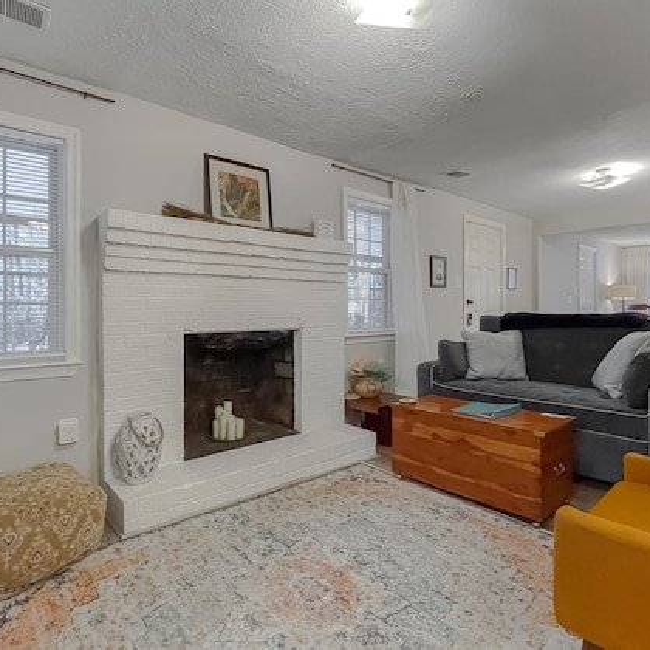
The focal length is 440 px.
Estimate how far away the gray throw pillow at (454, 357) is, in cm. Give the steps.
Edges: (450, 339), (450, 381)
Physical size ≈ 32.6 cm
Size in pixels = 381 − 339 = 42 px
Depth = focal length × physical size ÷ size in pixels = 440 × 32.6 ÷ 42 = 341.5 cm
